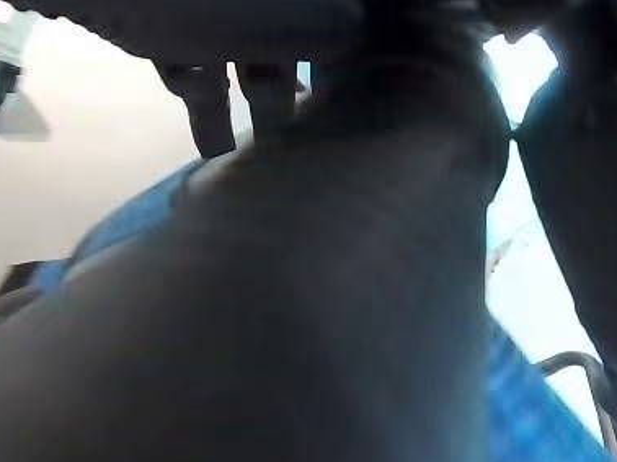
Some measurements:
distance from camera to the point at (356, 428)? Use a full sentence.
The distance between the lens and the point at (356, 428) is 2.2 inches.
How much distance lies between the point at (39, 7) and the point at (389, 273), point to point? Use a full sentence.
The 3D distance between the point at (39, 7) and the point at (389, 273) comes to 2.2 inches.
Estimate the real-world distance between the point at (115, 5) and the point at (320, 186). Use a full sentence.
The actual distance between the point at (115, 5) and the point at (320, 186) is close to 1.4 inches.
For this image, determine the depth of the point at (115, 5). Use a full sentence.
The range from the camera to the point at (115, 5) is 2.4 inches.
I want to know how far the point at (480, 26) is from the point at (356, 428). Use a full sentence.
In the real scene, the point at (480, 26) and the point at (356, 428) are separated by 2.1 inches, point to point.
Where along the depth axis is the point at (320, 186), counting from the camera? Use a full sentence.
The depth of the point at (320, 186) is 3.0 inches.
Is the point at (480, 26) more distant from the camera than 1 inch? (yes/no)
yes
